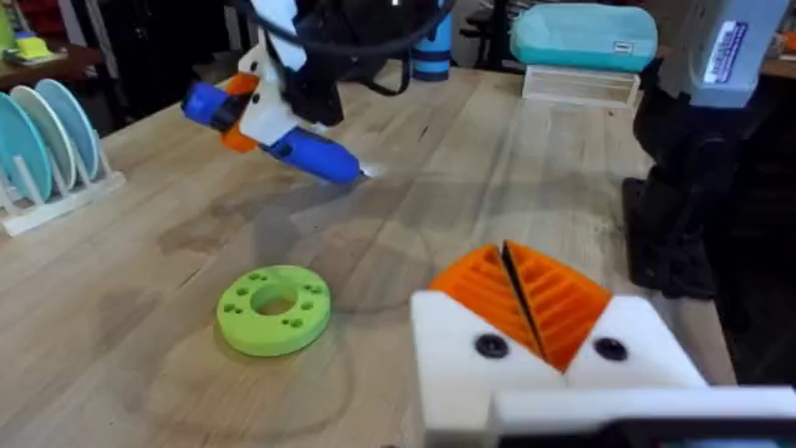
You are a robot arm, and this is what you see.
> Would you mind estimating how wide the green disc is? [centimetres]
About 8.8 cm across.
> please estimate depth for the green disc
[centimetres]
It's about 38.0 cm away.
